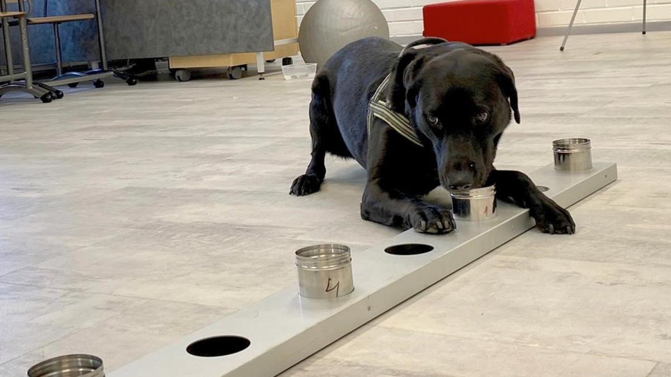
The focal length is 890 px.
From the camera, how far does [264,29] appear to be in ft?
22.6

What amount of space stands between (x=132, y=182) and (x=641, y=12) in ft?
20.0

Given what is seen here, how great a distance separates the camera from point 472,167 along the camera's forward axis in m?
1.89

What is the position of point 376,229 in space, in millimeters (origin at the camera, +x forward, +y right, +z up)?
(2186, 99, -101)

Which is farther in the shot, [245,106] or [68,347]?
[245,106]

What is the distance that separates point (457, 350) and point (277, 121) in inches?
123

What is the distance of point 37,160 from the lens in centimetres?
381

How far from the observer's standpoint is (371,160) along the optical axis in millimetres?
2256

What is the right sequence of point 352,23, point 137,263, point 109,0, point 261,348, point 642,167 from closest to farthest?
point 261,348 < point 137,263 < point 642,167 < point 352,23 < point 109,0

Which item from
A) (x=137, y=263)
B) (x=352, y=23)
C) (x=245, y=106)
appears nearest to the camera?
(x=137, y=263)

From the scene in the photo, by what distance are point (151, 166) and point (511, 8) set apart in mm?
5270

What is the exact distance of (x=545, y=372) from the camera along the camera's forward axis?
1.28m

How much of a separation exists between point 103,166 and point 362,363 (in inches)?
93.0

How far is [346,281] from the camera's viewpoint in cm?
158

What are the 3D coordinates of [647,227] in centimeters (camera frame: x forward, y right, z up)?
(200, 70, -9)

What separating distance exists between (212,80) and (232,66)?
217 millimetres

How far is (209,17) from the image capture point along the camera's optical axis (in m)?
7.12

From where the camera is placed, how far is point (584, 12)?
8195 mm

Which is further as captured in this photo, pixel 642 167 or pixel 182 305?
pixel 642 167

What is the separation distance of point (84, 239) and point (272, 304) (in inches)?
37.4

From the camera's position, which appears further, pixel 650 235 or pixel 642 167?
pixel 642 167

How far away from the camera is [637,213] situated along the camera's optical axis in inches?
83.7

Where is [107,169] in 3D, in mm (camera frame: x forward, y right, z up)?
(3449, -880, 73)
